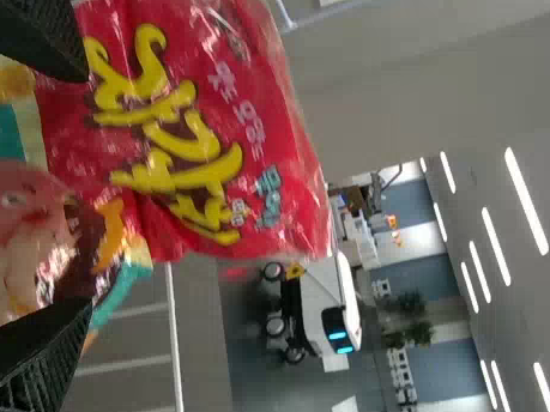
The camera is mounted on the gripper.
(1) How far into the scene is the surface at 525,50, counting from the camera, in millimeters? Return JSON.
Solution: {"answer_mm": 1439}
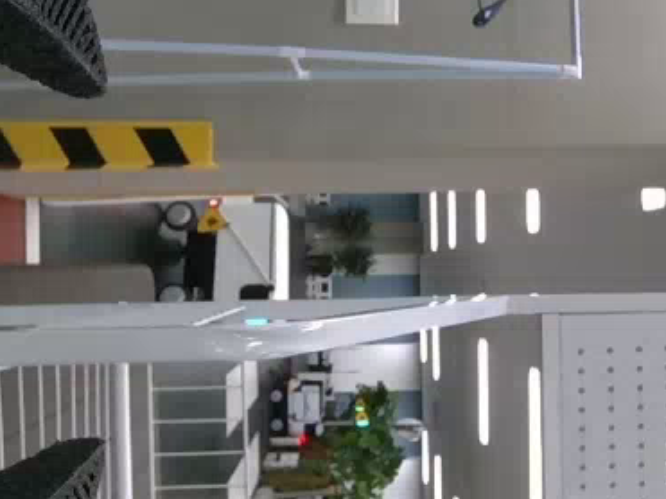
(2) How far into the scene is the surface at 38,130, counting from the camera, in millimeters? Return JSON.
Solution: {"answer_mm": 1635}
